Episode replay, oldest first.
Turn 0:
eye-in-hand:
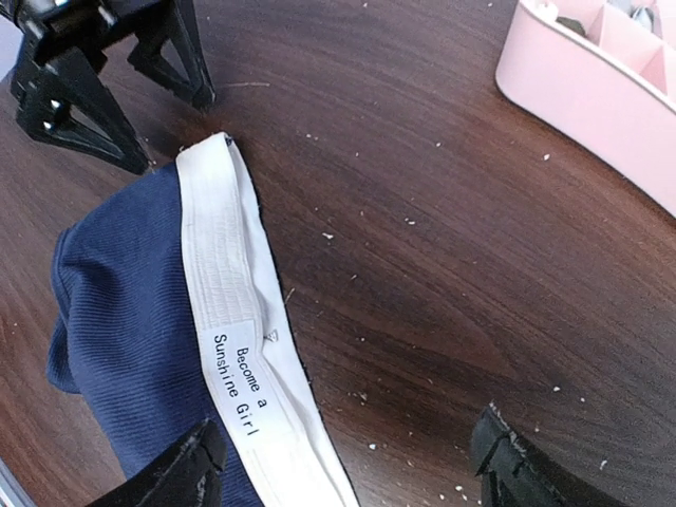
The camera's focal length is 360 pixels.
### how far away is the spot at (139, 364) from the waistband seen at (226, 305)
~5.2 cm

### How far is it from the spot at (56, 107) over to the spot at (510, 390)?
~28.5 cm

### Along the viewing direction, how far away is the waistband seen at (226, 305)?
~16.9 cm

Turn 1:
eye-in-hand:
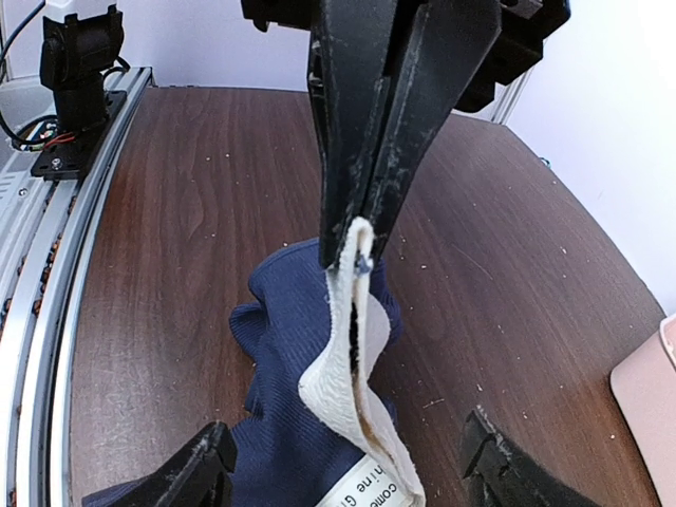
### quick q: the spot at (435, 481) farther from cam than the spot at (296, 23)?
Yep

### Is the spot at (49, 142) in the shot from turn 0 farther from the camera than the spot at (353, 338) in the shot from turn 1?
Yep

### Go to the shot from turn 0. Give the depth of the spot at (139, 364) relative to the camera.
~13.7 cm

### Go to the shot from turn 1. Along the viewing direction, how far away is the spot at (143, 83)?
~45.8 cm

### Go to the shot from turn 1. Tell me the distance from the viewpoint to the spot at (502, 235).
~39.5 cm

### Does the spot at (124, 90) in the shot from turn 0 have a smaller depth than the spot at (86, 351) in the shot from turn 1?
Nope

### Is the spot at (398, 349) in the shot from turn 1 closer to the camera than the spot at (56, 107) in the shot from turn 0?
Nope

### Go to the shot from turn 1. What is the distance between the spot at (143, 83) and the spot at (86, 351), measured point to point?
~44.6 cm

